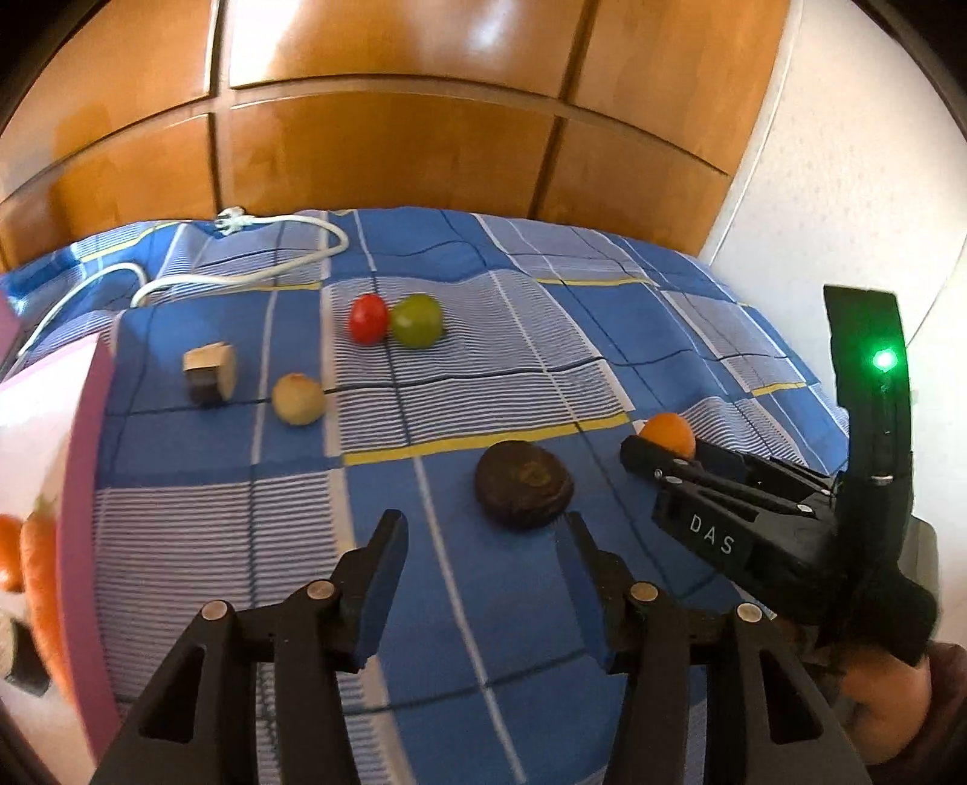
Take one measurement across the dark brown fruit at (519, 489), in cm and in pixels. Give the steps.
Real size ~ 3.6 cm
Endpoints: (499, 525), (543, 449)
Size in the image = sqrt((543 - 499)**2 + (525 - 449)**2) = 88 px
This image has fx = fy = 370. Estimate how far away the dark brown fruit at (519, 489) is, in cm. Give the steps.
Depth = focal length * real size / size in the image = 370 * 3.6 / 88 = 15.1 cm
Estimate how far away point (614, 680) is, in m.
0.114
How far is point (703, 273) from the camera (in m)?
0.459
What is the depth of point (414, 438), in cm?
18.1
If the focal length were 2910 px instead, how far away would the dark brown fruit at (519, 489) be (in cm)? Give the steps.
Depth = focal length * real size / size in the image = 2910 * 3.6 / 88 = 119.0 cm
